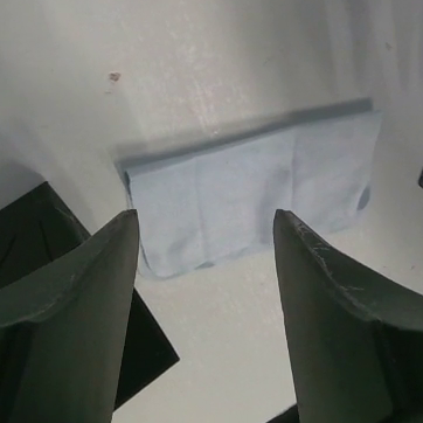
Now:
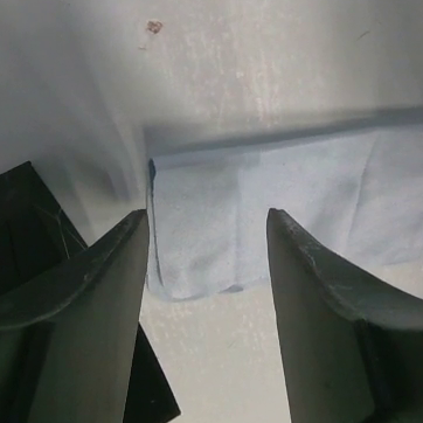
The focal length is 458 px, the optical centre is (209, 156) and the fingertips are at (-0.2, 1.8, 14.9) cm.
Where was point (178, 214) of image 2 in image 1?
[153, 210]
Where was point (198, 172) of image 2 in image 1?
[162, 176]
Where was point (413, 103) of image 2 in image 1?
[318, 104]
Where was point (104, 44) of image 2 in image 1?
[80, 94]
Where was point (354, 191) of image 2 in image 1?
[288, 176]
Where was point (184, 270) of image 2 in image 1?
[163, 254]
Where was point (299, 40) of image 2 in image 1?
[222, 70]
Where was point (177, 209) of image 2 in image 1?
[151, 207]
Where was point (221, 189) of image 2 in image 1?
[182, 188]
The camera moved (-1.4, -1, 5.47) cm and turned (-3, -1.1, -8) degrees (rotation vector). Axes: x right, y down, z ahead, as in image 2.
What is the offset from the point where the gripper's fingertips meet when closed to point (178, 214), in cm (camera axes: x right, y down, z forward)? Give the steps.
Match in image 1: (153, 210)
Lens distortion: small
Without the rotation = (153, 210) rotated by (3, 1.1, 8) degrees = (157, 178)
Parallax in y = 178 - 214 = -36 px
Pixels from centre = 178 - 156 = 22 px
Depth = (focal length · move down - pixels from centre · move ahead) / parallax = (458 · (-1) - 22 · 5.47) / (-36) = (-458 - 120.34) / (-36) = -578.34 / (-36) = 16.1 cm
Right of the camera = (x - centre x) · depth / focal length = (178 - 209) · 16.1 / 458 = -1.1 cm
Down from the camera = (y - centre y) · depth / focal length = (214 - 156) · 16.1 / 458 = 2.0 cm
Offset = (right, down, depth) - fingertips = (-1.1, 2.0, 16.1) - (-0.2, 1.8, 14.9) = (-0.9, 0.2, 1.2) cm
Between the fingers? maybe
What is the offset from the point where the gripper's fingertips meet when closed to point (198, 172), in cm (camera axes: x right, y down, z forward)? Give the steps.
Match in image 1: (162, 176)
Lens distortion: small
Without the rotation = (162, 176) rotated by (3, 1.1, 8) degrees = (170, 146)
Parallax in x = 170 - 198 = -28 px
Pixels from centre = 170 - 209 = -39 px
Depth = (focal length · move right - pixels from centre · move ahead) / parallax = (458 · (-1.4) - (-39) · 5.47) / (-28) = (-641.2 - (-213.33)) / (-28) = -427.87 / (-28) = 15.3 cm
Right of the camera = (x - centre x) · depth / focal length = (198 - 209) · 15.3 / 458 = -0.4 cm
Down from the camera = (y - centre y) · depth / focal length = (172 - 156) · 15.3 / 458 = 0.5 cm
Offset = (right, down, depth) - fingertips = (-0.4, 0.5, 15.3) - (-0.2, 1.8, 14.9) = (-0.2, -1.3, 0.4) cm
Between the fingers? maybe
